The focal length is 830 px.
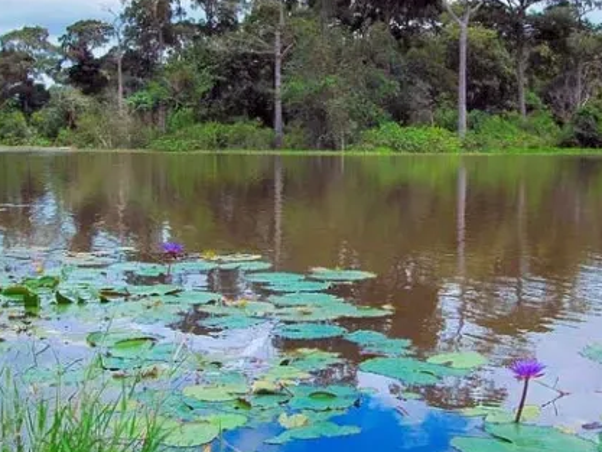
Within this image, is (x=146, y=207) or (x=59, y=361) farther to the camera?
(x=146, y=207)

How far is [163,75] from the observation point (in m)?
40.6

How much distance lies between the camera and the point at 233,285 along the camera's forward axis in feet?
21.9

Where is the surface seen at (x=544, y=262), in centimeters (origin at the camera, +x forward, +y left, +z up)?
(782, -233, -35)

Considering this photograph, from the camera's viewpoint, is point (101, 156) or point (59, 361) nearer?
point (59, 361)

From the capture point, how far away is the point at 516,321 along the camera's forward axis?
552cm

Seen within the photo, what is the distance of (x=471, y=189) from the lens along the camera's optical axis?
51.7 feet

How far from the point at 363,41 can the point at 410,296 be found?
102 ft

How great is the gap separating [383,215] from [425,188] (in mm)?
4747

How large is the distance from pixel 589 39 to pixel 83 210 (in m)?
31.7

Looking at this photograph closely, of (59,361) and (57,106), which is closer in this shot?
(59,361)

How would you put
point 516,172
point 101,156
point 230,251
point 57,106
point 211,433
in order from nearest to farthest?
point 211,433
point 230,251
point 516,172
point 101,156
point 57,106

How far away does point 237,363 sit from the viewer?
4471mm

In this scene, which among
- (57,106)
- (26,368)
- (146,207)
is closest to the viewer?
(26,368)

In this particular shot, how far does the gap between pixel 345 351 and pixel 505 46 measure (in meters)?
36.9

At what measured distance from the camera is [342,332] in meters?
5.11

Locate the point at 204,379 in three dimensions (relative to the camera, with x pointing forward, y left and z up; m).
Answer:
(4.17, 0.47, -0.76)

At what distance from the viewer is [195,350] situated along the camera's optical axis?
15.5 ft

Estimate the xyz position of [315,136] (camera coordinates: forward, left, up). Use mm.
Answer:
(34728, -612, 3730)

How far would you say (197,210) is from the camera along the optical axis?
12.3m

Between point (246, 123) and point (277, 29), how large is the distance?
14.5 ft

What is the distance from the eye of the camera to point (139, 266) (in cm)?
746

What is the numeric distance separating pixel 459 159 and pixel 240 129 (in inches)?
445
